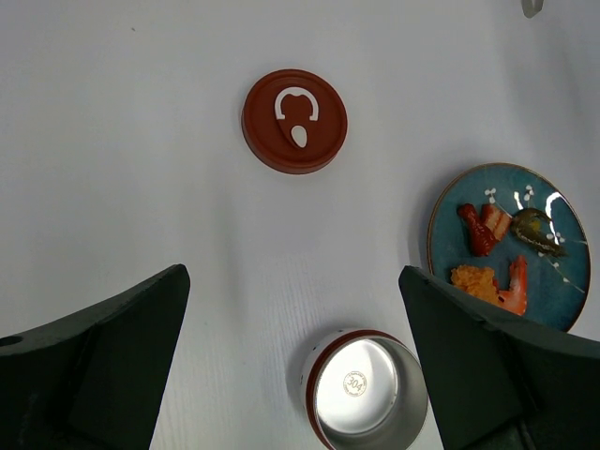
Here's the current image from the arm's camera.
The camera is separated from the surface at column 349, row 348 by 0.373 m.
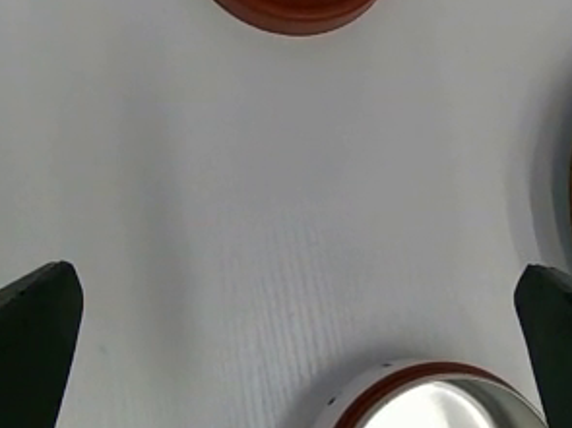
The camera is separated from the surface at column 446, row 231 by 0.388 m.
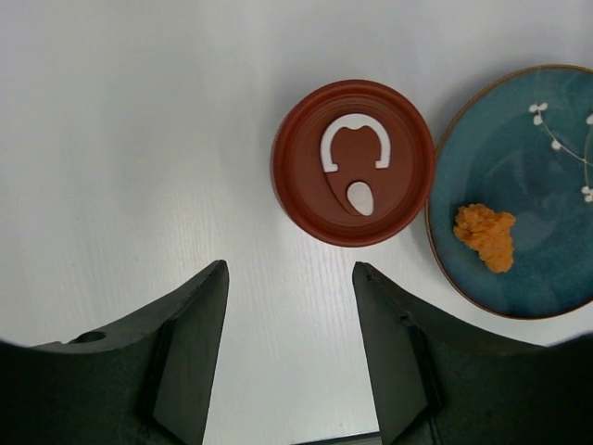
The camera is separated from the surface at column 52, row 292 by 0.299 m.
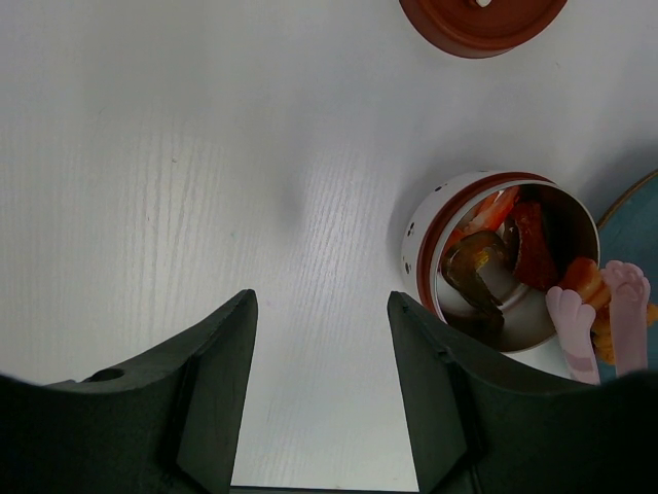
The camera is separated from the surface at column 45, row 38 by 0.220 m.
